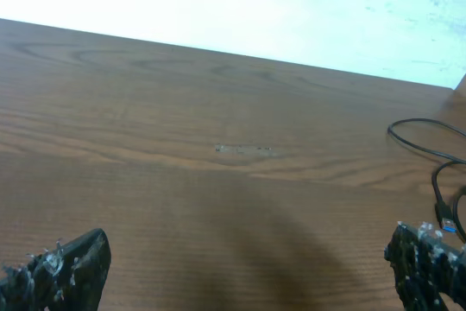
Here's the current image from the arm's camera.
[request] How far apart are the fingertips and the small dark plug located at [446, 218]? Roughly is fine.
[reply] Approximately 0.34m
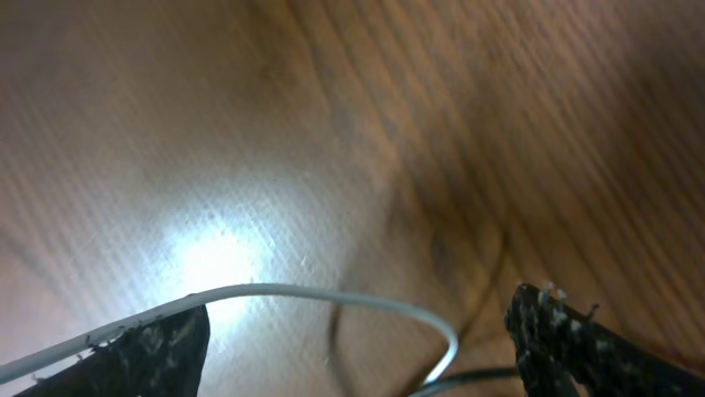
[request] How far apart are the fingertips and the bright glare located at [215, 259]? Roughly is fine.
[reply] Approximately 0.12m
